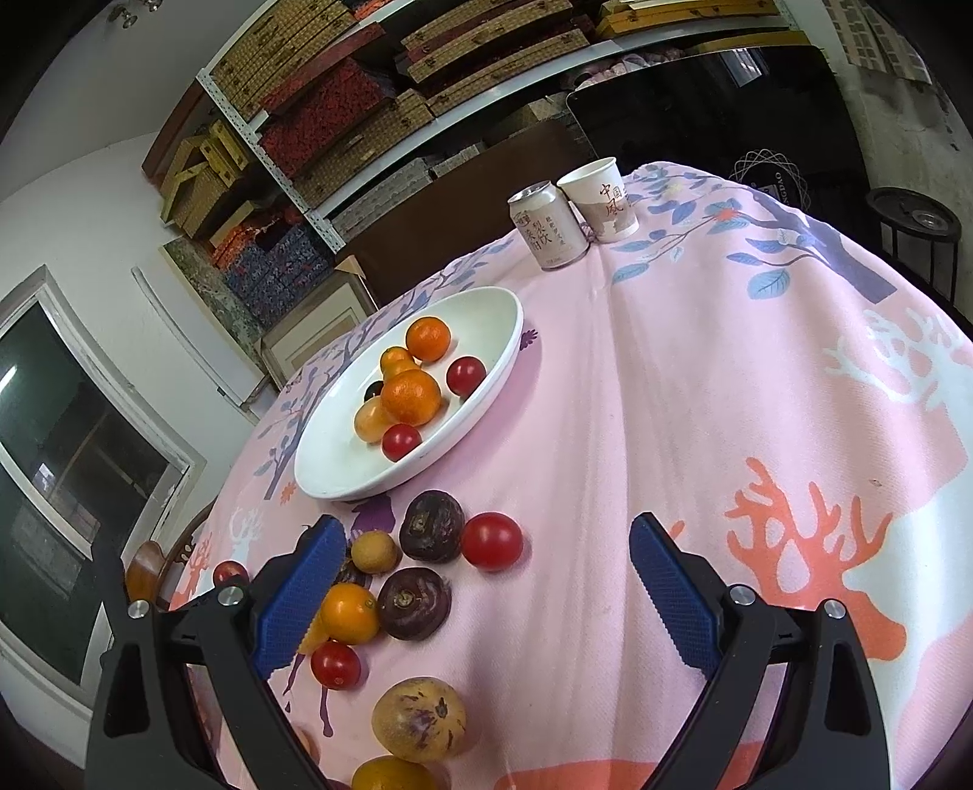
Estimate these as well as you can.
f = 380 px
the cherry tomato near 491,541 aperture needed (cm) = 3
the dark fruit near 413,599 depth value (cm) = 17
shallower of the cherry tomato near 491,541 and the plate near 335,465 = cherry tomato
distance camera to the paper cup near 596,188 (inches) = 12
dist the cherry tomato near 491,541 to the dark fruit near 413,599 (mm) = 52
